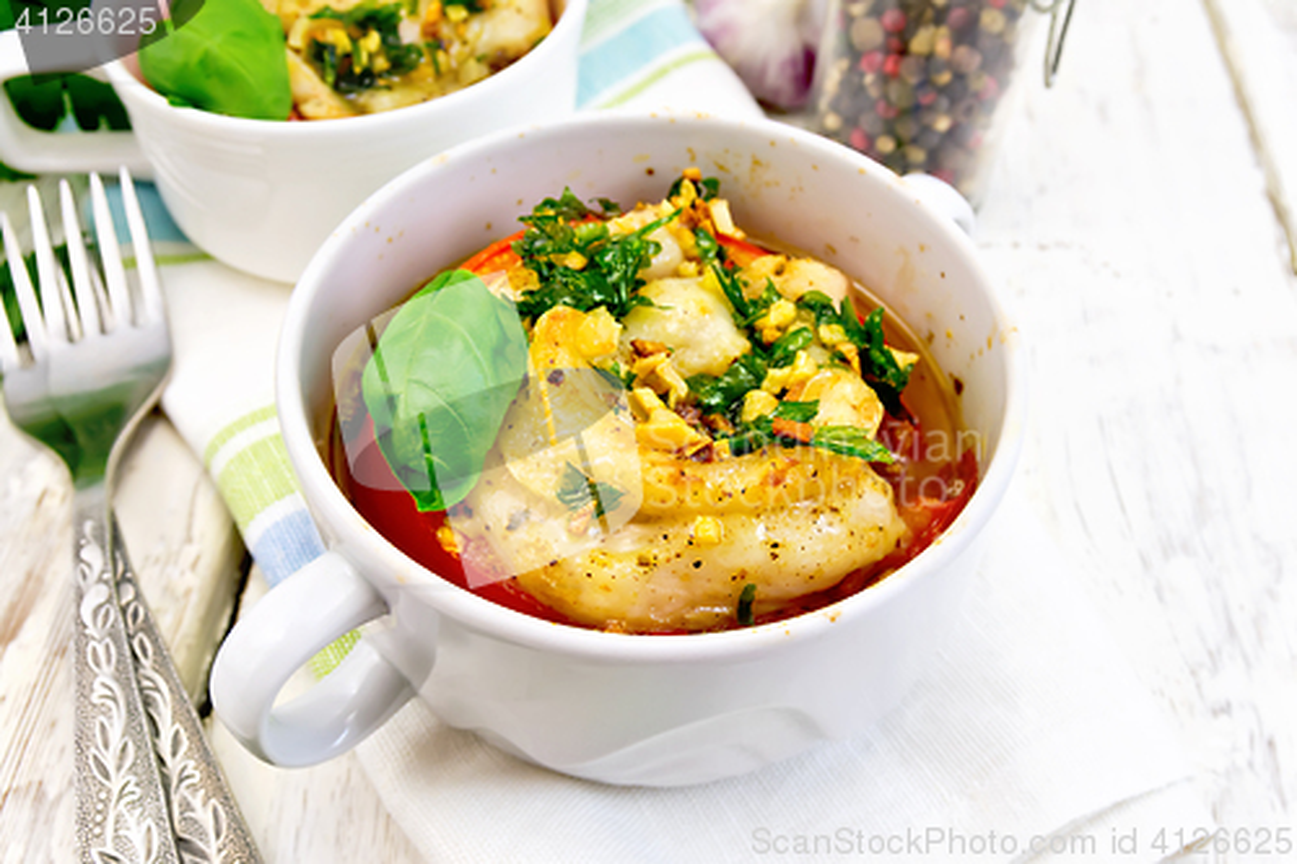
[request] What's the depth of the green basil leaf at pixel (444,385) in this frame in centimeters? Reply in plain English.
[reply] It's 24 centimeters away.
